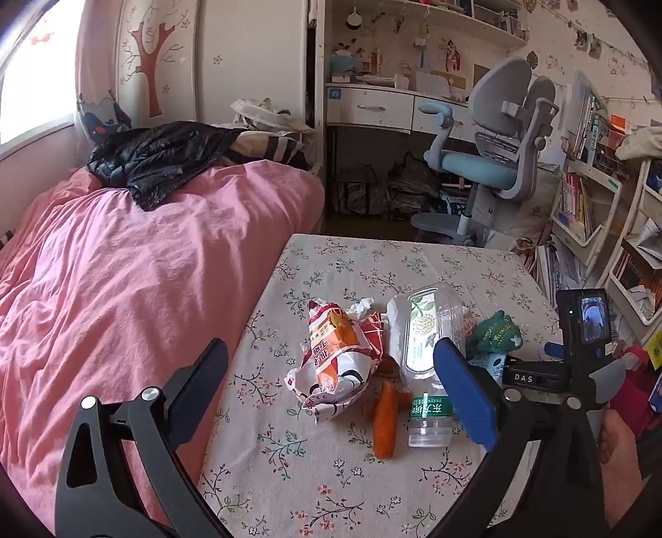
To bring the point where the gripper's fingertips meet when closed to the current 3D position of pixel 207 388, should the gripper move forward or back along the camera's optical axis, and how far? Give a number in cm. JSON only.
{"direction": "back", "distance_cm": 4.3}

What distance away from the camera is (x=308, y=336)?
303 mm

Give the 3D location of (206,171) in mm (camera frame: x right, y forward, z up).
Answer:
(-317, 569, 253)

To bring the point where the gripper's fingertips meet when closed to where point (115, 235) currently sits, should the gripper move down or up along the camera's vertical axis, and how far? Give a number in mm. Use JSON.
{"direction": "up", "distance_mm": 98}

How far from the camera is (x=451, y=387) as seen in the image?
0.093 metres

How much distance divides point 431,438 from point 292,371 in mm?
155

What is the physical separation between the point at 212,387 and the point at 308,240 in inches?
15.46

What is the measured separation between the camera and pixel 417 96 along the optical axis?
0.948m

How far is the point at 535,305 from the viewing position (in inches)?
13.38

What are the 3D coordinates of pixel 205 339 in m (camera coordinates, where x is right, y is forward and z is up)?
(-0.140, 0.256, -0.079)

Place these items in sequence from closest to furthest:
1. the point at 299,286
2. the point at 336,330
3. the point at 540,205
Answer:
the point at 336,330, the point at 299,286, the point at 540,205

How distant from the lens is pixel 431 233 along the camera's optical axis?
114.5 cm

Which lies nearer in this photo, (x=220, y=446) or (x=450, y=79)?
(x=220, y=446)

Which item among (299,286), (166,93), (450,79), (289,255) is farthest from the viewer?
(450,79)

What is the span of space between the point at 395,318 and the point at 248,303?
0.193 metres

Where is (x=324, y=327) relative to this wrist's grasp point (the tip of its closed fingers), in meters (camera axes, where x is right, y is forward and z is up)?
(-0.005, 0.139, -0.027)

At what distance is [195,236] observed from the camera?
36.8cm

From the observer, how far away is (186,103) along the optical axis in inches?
37.55

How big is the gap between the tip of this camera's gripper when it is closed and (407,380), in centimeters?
13.5

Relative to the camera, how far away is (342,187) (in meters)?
1.461

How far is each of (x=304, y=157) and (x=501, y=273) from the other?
3.036 feet

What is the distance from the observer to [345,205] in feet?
4.929

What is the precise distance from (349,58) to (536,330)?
4.790 ft

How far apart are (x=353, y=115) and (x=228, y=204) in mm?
871

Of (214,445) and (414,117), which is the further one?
(414,117)

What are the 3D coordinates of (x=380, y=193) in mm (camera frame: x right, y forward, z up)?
(306, 1478, 462)
